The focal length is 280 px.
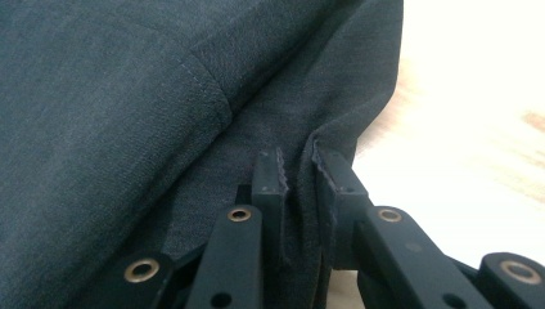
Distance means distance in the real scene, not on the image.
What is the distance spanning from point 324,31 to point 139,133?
78 mm

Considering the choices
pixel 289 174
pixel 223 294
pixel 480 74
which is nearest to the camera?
pixel 223 294

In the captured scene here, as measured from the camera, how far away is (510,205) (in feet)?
0.34

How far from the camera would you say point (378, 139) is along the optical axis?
115 millimetres

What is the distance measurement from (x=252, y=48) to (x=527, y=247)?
0.389 ft

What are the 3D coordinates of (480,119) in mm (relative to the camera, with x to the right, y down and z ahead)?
(86, -15, 115)

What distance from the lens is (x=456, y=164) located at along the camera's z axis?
11.0cm

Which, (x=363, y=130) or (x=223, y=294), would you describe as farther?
(x=363, y=130)

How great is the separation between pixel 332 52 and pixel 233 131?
1.82 inches

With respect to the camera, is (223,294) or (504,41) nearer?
(223,294)

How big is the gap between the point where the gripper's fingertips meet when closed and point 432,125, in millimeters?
61

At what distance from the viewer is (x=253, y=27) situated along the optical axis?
0.10m

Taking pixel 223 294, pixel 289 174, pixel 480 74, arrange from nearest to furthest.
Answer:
pixel 223 294
pixel 289 174
pixel 480 74

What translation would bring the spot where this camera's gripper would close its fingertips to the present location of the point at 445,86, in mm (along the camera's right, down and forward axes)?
(67, -36, 9)

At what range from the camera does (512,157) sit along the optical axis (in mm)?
109

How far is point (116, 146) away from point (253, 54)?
51 mm

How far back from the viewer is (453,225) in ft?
0.34

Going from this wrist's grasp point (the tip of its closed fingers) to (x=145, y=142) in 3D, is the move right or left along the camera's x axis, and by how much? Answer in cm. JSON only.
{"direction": "left", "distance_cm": 4.7}

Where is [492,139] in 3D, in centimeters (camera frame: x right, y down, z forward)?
(8.9, -0.6, 11.2)

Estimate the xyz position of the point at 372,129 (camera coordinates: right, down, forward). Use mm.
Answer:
(38, -9, 107)

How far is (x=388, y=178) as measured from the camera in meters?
0.11

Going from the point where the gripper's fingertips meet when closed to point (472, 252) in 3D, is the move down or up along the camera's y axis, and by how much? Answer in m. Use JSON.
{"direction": "down", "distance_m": 0.029}

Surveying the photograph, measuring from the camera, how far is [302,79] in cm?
10.5

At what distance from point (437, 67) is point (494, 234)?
73 millimetres

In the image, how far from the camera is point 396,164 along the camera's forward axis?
4.46 inches

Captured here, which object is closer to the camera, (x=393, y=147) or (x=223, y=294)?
(x=223, y=294)

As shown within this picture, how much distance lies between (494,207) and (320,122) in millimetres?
73
